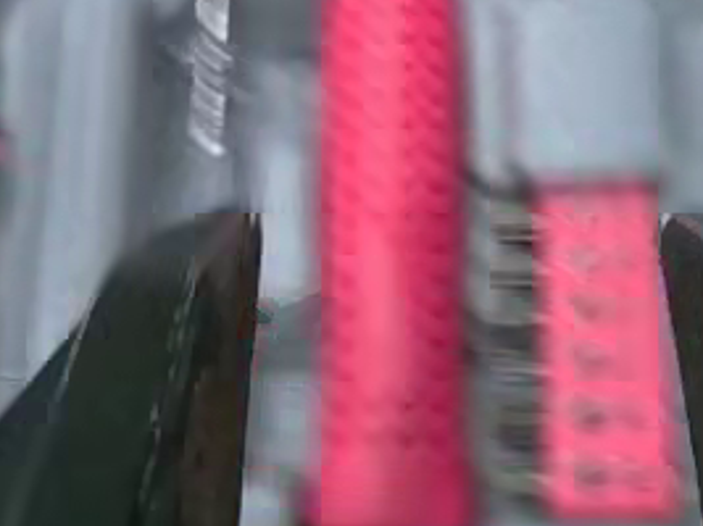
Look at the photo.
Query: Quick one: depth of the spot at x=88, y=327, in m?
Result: I'd estimate 0.07 m.
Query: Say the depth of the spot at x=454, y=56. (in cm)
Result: I'd estimate 16 cm.
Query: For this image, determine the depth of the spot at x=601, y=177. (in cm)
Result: Roughly 15 cm from the viewpoint.
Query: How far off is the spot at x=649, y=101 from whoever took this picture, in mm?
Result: Approximately 154 mm.
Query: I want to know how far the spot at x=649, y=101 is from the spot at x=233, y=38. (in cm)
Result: They're about 7 cm apart.
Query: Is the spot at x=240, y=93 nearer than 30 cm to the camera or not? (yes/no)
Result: yes
